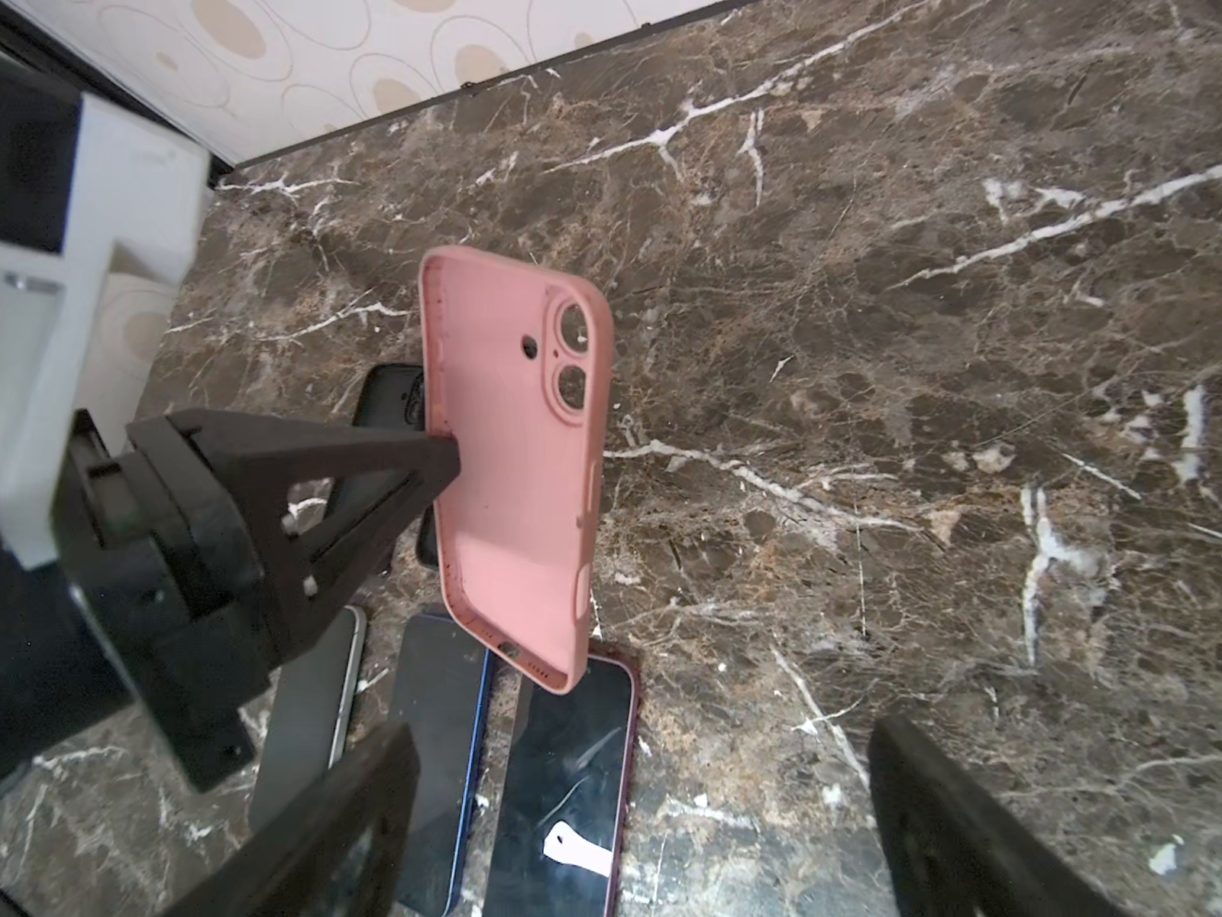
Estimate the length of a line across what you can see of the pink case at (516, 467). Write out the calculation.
True span ≈ 15.3 cm
Edge pixels: (516, 261), (516, 666)
Apparent span = 666 - 261 = 405 px
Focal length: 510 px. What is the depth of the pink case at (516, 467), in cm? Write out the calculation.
Depth = focal length × true span / apparent span = 510 × 15.3 / 405 = 19.3 cm
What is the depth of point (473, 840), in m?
0.29
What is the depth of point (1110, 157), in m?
0.25
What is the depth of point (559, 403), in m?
0.16
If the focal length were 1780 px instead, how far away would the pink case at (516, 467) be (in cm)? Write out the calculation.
Depth = focal length × true span / apparent span = 1780 × 15.3 / 405 = 67.2 cm
